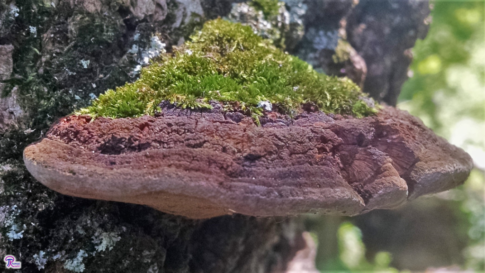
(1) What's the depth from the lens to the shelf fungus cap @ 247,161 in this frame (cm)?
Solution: approx. 11.2 cm
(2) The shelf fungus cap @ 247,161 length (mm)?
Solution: approx. 170 mm
